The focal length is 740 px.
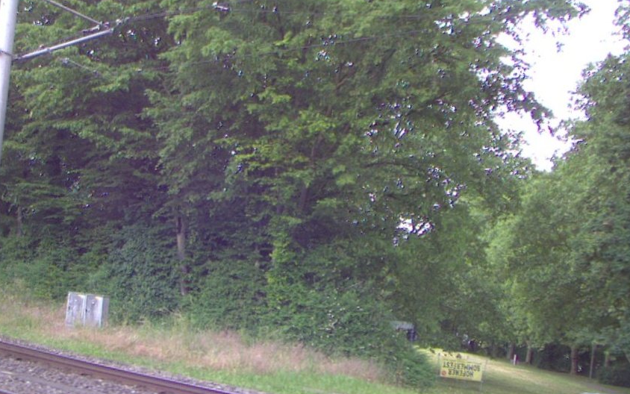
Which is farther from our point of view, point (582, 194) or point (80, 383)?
point (582, 194)

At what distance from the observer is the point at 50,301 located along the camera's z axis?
2600cm

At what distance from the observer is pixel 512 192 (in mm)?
54174

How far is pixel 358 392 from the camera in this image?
14.4m

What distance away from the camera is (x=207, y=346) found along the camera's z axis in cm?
1735

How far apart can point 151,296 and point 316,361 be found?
8.03 meters

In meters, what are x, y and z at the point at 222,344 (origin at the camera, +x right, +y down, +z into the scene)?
(-2.24, 3.41, 17.54)

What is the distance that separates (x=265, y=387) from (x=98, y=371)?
3.58 metres

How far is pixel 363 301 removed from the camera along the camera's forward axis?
19.8m

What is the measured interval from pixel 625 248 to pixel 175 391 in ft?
38.9

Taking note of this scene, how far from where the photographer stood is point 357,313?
766 inches

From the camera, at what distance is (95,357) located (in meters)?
16.2

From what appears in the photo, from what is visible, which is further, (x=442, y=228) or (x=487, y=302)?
(x=487, y=302)

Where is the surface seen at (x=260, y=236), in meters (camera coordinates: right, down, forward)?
(-1.58, 1.07, 20.93)

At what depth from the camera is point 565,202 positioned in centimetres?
4827

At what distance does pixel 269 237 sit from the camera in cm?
2030

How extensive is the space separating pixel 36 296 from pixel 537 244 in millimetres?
37344

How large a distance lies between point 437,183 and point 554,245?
34966 millimetres

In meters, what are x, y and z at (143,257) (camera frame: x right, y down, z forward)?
(-5.53, 1.83, 23.30)

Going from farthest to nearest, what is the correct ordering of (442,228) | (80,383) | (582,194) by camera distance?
(582,194), (442,228), (80,383)

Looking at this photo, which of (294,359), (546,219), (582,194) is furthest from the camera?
(546,219)

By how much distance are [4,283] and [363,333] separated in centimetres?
1682

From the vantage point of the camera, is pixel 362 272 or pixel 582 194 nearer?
pixel 362 272
